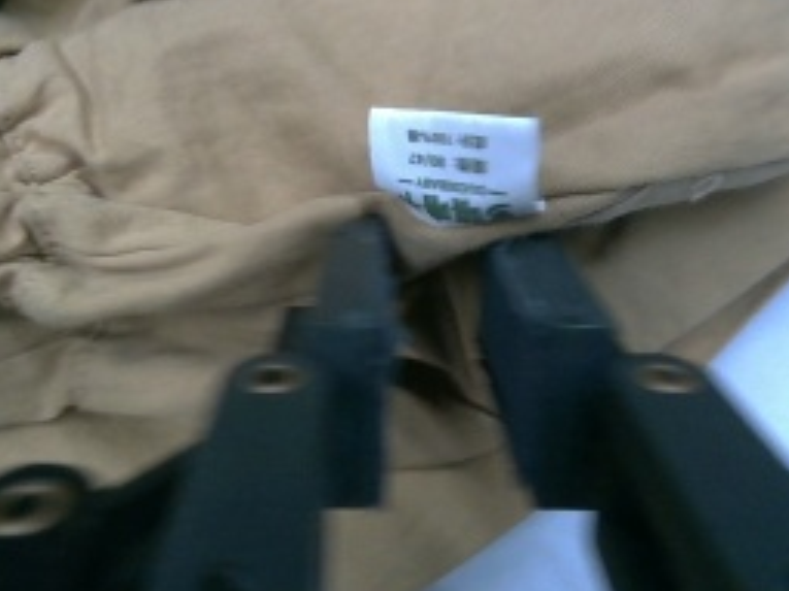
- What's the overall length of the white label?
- Around 2.3 cm long.
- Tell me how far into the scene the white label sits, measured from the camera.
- Roughly 9.1 cm.
